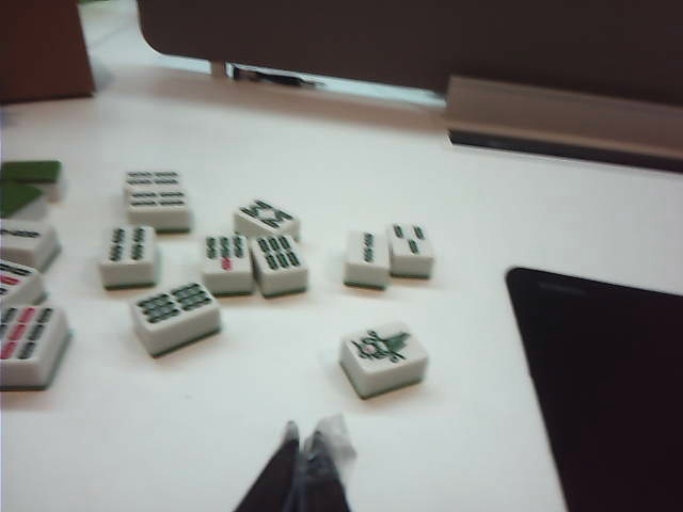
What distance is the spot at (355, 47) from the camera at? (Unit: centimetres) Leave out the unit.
66
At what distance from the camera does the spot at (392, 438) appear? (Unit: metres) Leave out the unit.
0.26
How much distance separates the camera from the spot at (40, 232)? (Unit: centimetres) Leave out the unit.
33
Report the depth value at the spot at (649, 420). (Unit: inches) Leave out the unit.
11
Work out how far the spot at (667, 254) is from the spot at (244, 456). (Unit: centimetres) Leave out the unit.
42
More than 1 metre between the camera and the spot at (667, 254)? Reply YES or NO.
NO
